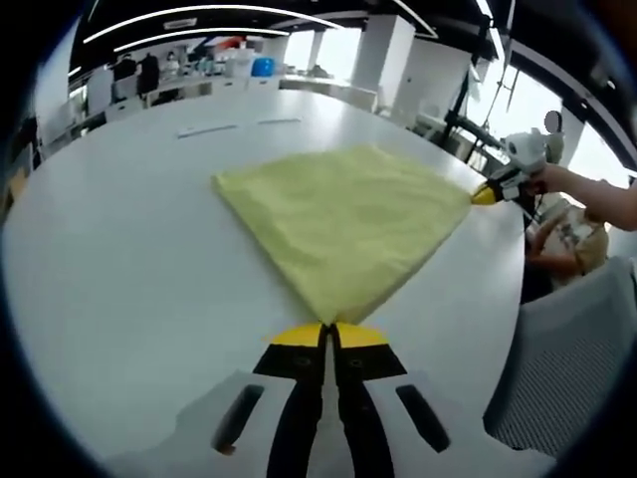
[request] Is point x=211, y=282 or is point x=454, y=80 the farther one from the camera? Reply in plain English.
[reply] Point x=454, y=80 is more distant.
[request] Is point x=321, y=110 or is point x=201, y=317 the farther one from the camera? Reply in plain English.
[reply] Point x=321, y=110 is more distant.
[request] Is point x=326, y=208 or is point x=359, y=60 the farther one from the camera? Reply in plain English.
[reply] Point x=359, y=60 is more distant.
[request] From the viewpoint of this shot, is point x=156, y=217 under 38 cm away?
[reply] Yes
[request] Based on this photo, what's the distance between point x=201, y=317 and point x=359, y=60? A rough figure will do. Reply in plain English.
[reply] It comes to 489 cm.
